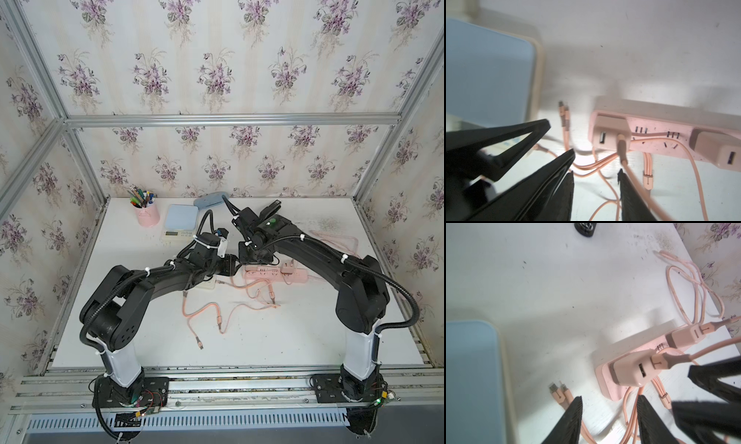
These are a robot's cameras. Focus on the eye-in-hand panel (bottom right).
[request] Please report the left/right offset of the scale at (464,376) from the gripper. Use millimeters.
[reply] left: 107 mm
